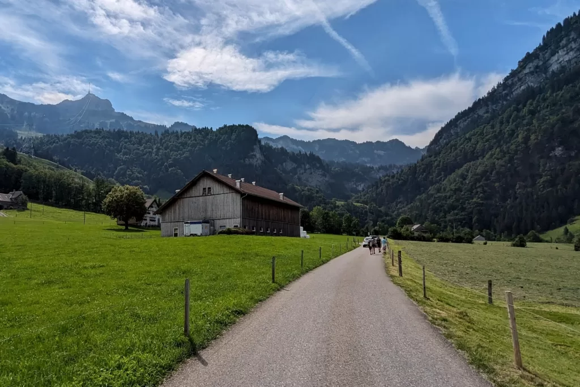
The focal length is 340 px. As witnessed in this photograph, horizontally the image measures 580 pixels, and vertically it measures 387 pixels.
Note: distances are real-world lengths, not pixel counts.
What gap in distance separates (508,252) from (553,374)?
70780 millimetres

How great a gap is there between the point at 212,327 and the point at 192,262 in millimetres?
12341

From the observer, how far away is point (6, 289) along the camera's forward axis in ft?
40.2

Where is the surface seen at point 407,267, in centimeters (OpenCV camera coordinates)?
(982, 615, 2875)

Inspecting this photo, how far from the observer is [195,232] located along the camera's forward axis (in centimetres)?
5100

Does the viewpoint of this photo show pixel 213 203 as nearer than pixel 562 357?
No

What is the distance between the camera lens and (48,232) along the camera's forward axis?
148ft

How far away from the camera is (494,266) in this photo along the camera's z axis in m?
42.0

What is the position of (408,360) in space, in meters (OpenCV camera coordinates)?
(2.54, 3.59, 7.41)

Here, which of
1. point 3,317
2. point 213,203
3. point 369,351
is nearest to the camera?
point 369,351

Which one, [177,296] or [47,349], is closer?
[47,349]

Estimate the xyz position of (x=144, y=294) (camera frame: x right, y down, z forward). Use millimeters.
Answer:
(-5205, 3619, 12281)

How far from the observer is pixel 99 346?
729 centimetres

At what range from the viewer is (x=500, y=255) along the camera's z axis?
5866 cm

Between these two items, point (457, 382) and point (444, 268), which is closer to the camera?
point (457, 382)

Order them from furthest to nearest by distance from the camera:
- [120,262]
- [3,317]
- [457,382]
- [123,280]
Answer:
1. [120,262]
2. [123,280]
3. [3,317]
4. [457,382]

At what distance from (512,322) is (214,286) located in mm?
10226

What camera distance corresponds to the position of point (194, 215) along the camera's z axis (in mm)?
53906

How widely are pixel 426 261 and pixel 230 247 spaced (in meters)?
25.3

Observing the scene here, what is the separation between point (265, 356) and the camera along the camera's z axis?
7.39 meters

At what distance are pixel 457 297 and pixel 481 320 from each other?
5.89m

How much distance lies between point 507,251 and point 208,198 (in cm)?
6106

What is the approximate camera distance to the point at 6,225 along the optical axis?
5409 cm
